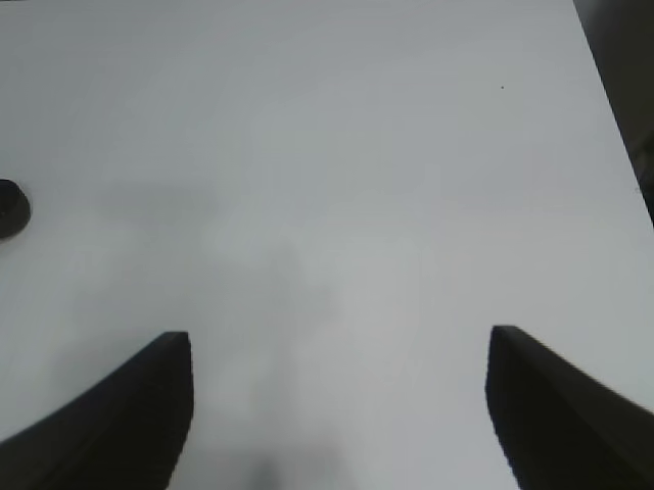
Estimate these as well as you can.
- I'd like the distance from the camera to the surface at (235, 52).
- 49.0 centimeters
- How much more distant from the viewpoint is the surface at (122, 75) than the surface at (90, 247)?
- 9.3 centimeters
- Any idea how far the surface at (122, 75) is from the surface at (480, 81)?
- 32.9 centimeters
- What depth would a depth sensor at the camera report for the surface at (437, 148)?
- 43.2 centimeters
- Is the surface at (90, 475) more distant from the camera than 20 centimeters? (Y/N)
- N
